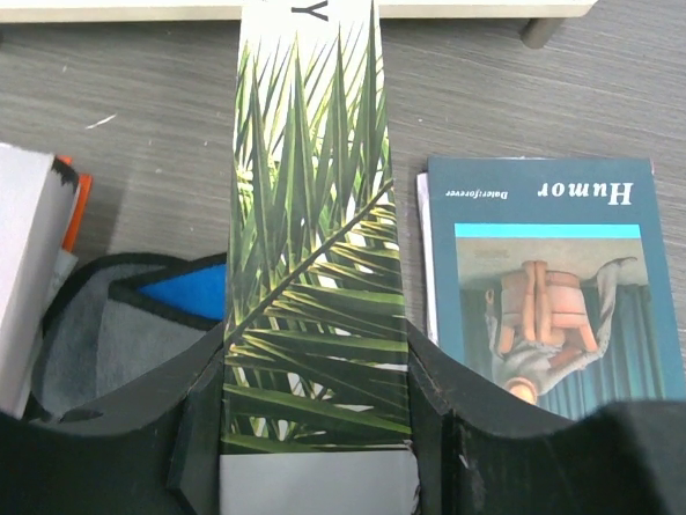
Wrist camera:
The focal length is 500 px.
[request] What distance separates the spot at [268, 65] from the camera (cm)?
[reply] 12.7 cm
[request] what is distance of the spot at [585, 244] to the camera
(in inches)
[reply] 14.6 in
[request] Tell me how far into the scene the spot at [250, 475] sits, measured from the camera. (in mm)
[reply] 96 mm
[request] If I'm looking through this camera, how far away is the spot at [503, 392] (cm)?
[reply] 8.6 cm
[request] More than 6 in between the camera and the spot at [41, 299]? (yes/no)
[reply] yes
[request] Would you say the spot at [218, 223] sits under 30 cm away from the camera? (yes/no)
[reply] no
